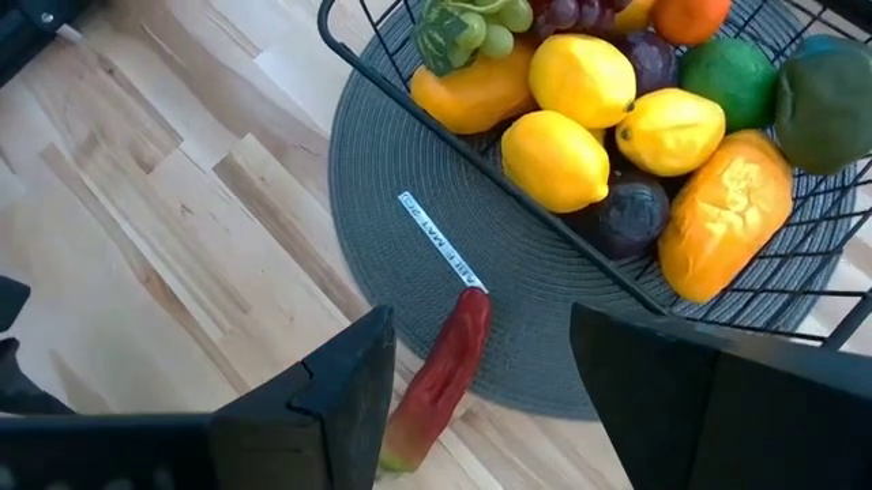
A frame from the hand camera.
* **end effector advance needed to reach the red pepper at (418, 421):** 0.13 meters
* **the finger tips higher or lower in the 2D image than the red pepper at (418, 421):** higher
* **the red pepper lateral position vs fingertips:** left by 0.03 meters
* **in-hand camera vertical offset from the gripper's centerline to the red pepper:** down by 0.15 meters
